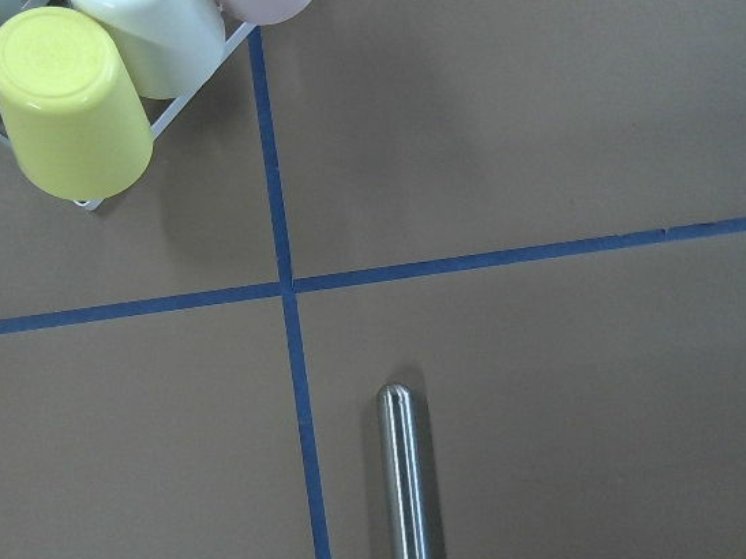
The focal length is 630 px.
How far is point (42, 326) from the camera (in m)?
0.43
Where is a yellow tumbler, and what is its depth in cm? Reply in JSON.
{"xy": [71, 111], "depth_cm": 29.3}
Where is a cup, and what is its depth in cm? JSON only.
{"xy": [160, 15], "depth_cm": 30.8}
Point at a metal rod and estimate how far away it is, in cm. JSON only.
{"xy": [411, 554], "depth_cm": 40.4}
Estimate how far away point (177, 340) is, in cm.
43.2
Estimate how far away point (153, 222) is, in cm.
43.9
